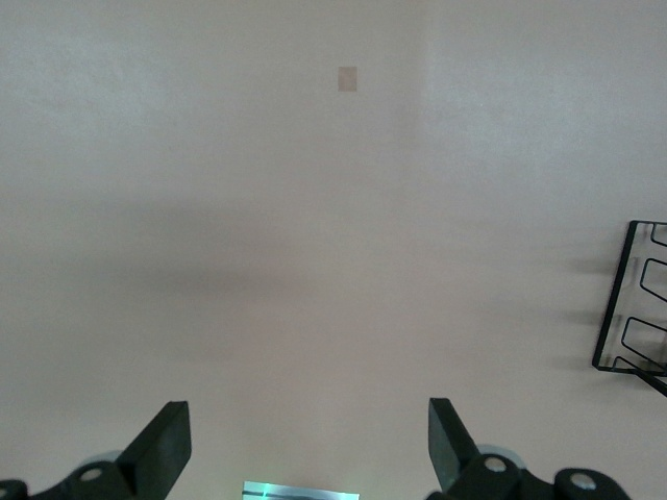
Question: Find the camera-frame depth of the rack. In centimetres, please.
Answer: 58.2

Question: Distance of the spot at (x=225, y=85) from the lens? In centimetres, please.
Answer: 52.3

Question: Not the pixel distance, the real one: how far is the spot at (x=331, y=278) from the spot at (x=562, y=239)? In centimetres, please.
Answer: 32.8

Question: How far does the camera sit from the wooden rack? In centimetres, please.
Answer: no wooden rack in view

